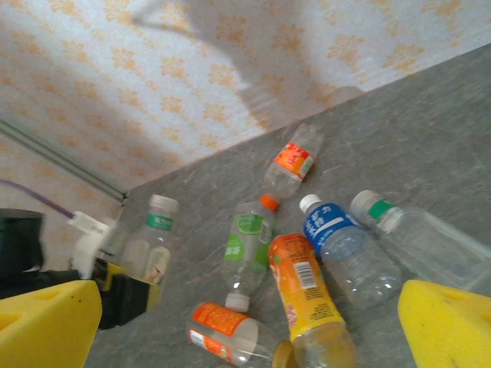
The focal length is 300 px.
For a 11cm opening, is the blue-labelled bottle at (x=337, y=238) narrow enough? Write 1 for yes and 0 for no. -> 1
What distance separates the blue-labelled bottle at (x=337, y=238) from the camera? A rough figure will do. Reply in plain English. -> The camera is 35cm from the blue-labelled bottle at (x=337, y=238).
Quick one: depth of the orange bottle at (x=303, y=291)? A rough figure will do. Reply in plain English. -> Maybe 34cm.
